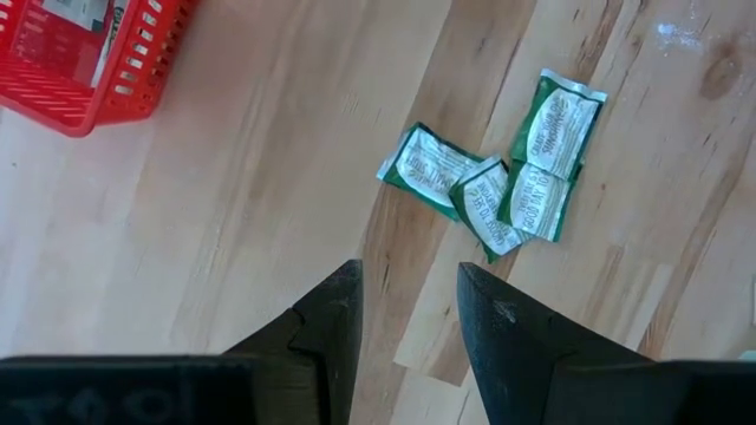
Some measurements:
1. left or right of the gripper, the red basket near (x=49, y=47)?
Left.
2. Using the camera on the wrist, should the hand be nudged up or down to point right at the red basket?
Up.
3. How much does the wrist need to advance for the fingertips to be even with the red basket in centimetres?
Approximately 13.6 centimetres.
